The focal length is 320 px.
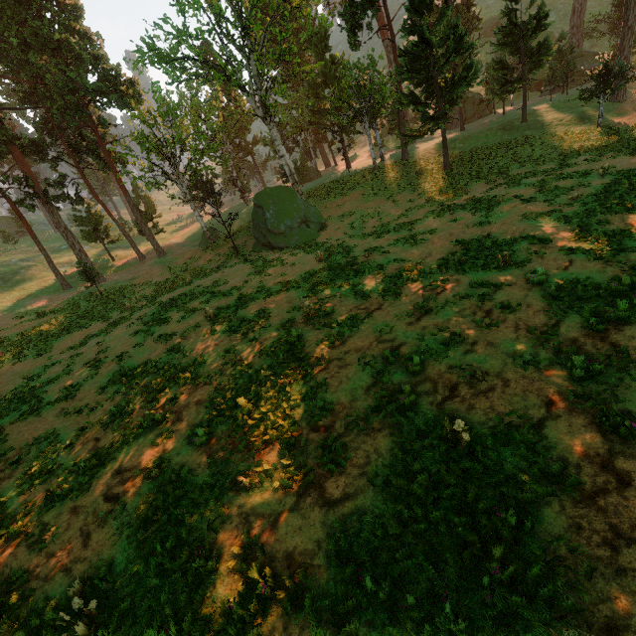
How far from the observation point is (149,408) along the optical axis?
39.2 feet

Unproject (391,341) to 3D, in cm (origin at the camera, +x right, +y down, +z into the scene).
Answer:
(262, 84, 1139)

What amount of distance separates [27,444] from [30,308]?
25.8 m

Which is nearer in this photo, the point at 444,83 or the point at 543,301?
the point at 543,301

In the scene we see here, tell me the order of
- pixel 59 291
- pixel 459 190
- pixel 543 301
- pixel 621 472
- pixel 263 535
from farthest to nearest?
pixel 59 291 > pixel 459 190 > pixel 543 301 > pixel 263 535 > pixel 621 472

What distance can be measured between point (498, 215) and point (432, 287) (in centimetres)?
934

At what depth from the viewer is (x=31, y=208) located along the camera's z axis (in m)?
32.1

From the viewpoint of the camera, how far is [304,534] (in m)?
6.49

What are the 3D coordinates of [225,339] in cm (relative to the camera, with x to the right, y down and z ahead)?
(-446, 102, 1525)

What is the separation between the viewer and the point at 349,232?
26.9 metres

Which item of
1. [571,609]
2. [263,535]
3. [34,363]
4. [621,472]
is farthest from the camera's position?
[34,363]

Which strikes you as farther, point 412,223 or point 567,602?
point 412,223

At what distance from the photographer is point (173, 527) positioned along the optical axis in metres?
7.43

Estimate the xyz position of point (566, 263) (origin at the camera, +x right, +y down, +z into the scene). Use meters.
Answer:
(9.97, -2.17, 12.73)

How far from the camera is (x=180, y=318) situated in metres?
19.4

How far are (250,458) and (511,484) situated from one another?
19.9 feet

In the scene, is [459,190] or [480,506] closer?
[480,506]

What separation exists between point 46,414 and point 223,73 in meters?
28.9

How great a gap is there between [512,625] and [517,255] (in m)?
14.0

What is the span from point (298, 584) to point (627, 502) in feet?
18.7

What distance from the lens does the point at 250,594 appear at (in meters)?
5.68

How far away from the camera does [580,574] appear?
181 inches

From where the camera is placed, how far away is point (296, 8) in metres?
30.6
